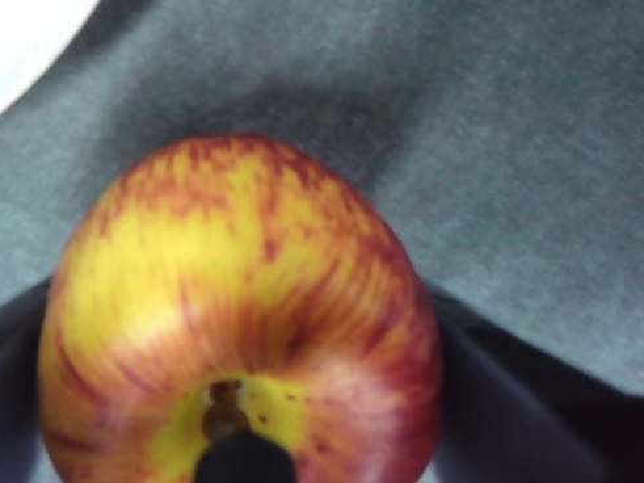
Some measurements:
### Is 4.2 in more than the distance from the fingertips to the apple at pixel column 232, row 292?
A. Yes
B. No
A

